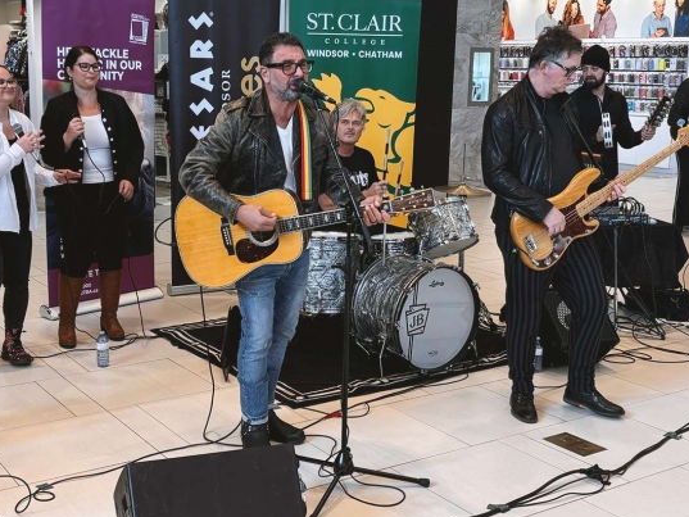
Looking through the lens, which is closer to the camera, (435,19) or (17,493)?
(17,493)

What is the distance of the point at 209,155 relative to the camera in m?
3.43

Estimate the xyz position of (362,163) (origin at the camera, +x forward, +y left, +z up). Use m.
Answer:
(5.38, -0.11, 0.57)

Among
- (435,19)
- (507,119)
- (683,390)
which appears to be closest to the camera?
(507,119)

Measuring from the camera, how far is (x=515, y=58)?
604 inches

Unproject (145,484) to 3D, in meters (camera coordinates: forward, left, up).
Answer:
(2.81, 0.63, -0.72)

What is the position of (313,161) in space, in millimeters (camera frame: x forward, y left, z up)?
(3552, 124, 390)

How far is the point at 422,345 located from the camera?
15.8 feet

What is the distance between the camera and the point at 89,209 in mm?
5166

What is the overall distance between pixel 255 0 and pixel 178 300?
87.7 inches

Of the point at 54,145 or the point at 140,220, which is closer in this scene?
the point at 54,145

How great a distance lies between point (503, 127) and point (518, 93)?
18 centimetres

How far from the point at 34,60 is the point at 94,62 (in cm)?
291

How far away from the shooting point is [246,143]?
3454 millimetres

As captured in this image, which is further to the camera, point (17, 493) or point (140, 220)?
point (140, 220)

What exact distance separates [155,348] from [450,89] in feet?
20.0

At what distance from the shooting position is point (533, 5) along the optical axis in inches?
613

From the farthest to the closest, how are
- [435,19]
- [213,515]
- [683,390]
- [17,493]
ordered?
1. [435,19]
2. [683,390]
3. [17,493]
4. [213,515]

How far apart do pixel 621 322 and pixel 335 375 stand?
2.37 metres

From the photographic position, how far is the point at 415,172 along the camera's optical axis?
1010 centimetres

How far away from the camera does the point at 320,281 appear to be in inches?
211

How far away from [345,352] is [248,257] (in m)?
0.55

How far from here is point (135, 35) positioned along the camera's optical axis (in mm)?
5811
